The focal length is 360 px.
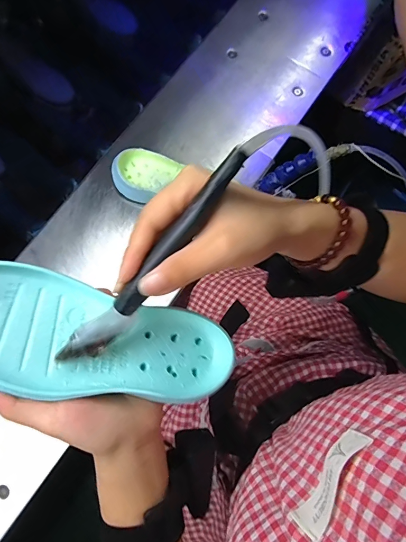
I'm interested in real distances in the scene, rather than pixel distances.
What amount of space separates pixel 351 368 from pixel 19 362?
335mm

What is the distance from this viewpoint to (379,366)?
1.359ft

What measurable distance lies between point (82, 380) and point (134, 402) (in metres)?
0.041

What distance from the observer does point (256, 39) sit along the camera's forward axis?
683mm

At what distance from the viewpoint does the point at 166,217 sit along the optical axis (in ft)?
0.684

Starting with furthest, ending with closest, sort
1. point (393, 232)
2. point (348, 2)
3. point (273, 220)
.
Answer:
point (348, 2)
point (393, 232)
point (273, 220)

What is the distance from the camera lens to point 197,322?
282 millimetres

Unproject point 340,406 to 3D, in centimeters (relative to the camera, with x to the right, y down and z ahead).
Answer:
(10.3, 10.1, 27.1)

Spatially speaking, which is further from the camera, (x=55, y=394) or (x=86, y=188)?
(x=86, y=188)

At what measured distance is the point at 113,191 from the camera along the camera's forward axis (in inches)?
23.19

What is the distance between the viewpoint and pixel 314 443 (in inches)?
10.12

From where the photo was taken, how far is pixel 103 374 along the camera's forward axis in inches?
9.78

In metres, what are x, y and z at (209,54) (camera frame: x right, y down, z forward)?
(0.012, -0.397, 0.666)

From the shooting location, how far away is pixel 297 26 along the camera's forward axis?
69.3 cm

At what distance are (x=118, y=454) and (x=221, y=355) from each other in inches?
3.85

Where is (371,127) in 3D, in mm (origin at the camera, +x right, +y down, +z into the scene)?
(368, -313, 789)

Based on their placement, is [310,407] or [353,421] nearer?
[353,421]

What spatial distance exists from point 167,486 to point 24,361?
0.145m

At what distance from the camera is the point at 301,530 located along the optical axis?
206 millimetres

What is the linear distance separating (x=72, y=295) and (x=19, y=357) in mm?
51

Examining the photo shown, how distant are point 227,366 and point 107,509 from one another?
130 millimetres

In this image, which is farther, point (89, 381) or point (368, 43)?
point (368, 43)

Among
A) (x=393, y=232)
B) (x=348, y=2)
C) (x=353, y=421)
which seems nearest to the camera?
(x=353, y=421)
